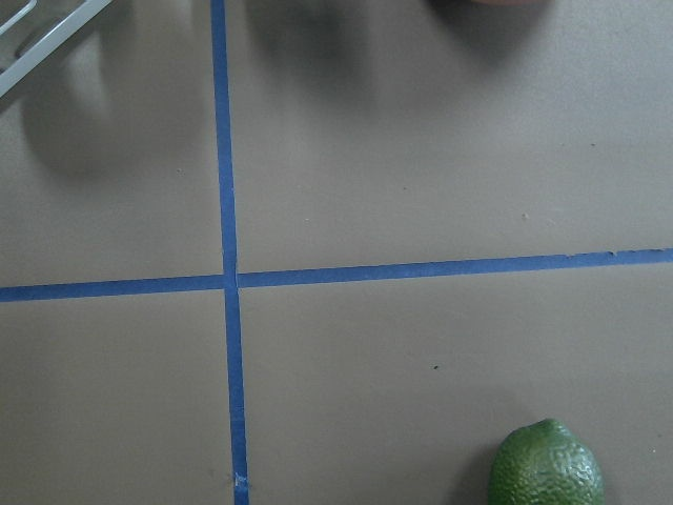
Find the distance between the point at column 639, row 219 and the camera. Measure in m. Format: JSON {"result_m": 0.344}
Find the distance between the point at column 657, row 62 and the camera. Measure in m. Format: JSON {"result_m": 0.350}
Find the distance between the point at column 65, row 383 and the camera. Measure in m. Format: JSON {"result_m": 0.328}
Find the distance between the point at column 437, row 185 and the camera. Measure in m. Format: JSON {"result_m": 0.341}
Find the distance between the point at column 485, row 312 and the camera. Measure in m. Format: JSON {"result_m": 0.338}
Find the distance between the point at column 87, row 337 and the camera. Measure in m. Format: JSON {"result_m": 0.330}
